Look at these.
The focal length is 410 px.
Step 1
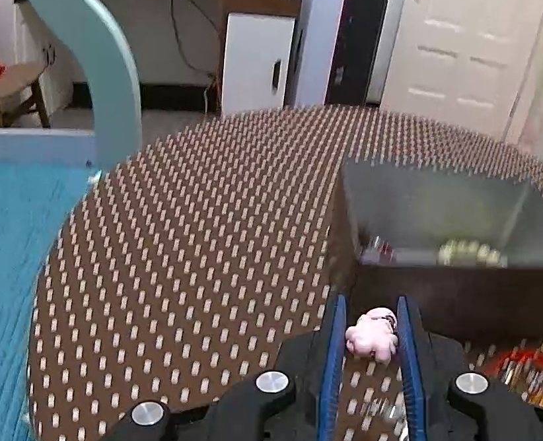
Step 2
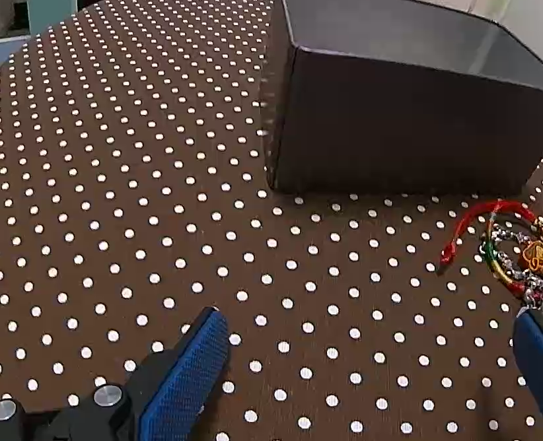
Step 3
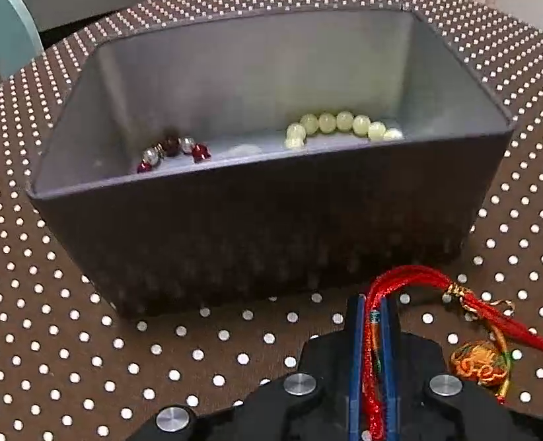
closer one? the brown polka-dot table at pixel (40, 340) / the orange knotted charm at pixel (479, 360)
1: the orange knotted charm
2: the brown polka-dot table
1
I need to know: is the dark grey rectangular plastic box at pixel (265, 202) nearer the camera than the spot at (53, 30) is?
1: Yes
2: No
1
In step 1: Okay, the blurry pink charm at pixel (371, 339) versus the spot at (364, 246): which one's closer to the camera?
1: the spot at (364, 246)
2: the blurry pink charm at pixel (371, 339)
2
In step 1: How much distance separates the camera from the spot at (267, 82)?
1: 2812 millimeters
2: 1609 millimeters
2
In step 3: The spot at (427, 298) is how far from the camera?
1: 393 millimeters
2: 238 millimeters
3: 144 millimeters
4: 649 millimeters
3
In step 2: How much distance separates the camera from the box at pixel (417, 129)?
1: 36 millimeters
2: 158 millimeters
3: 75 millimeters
2
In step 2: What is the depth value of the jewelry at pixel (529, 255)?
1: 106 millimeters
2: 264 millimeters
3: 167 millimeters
3
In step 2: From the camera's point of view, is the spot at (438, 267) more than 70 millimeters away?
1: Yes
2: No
1
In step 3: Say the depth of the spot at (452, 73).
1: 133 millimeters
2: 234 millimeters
1
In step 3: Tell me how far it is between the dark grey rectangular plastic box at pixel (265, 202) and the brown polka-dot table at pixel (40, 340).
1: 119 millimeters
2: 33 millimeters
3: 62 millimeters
1
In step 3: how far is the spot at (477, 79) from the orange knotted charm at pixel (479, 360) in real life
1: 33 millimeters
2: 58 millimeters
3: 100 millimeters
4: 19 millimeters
3
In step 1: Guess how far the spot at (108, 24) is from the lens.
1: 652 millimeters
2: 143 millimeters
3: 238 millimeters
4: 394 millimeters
1
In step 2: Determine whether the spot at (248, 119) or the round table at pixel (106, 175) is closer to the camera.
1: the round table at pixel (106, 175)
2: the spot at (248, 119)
1
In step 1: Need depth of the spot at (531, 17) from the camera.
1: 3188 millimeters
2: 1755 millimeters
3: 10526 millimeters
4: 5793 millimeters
2
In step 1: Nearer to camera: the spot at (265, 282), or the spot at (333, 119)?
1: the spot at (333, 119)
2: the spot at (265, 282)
2
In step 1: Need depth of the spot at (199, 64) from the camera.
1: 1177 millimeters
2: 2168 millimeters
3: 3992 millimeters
2
